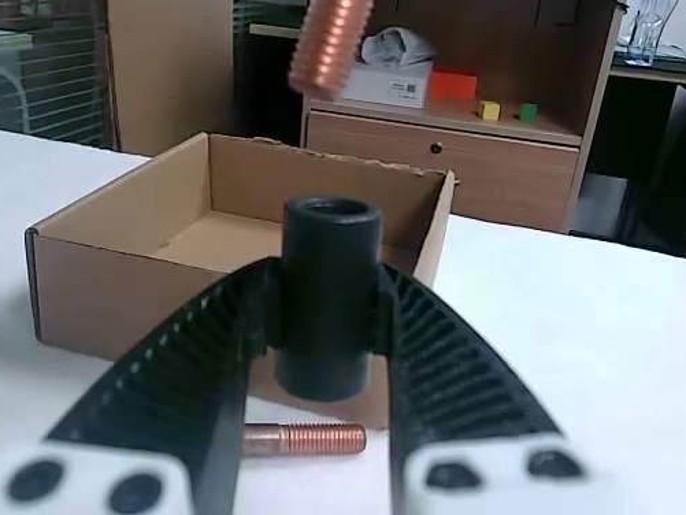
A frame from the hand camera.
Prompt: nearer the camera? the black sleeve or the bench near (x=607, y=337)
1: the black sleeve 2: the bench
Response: 1

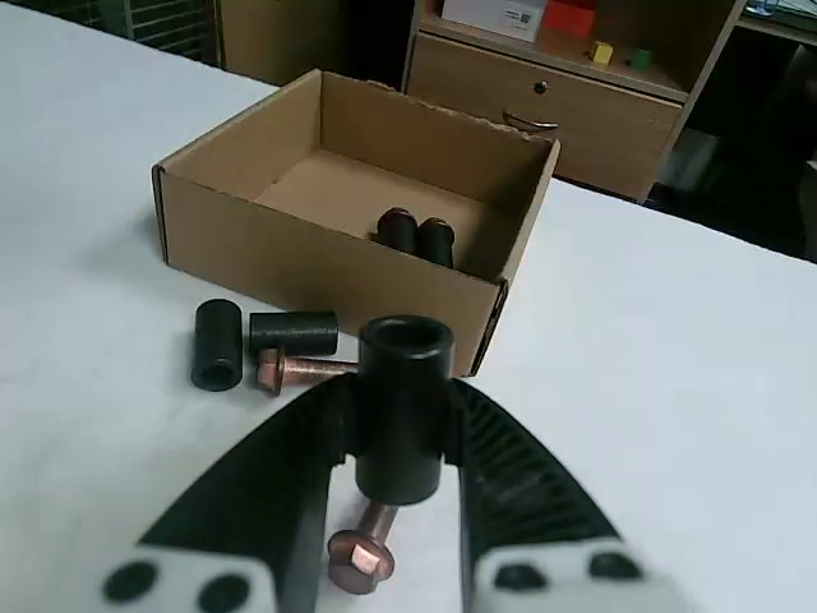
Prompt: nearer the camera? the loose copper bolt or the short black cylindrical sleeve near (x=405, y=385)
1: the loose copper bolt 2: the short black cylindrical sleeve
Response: 2

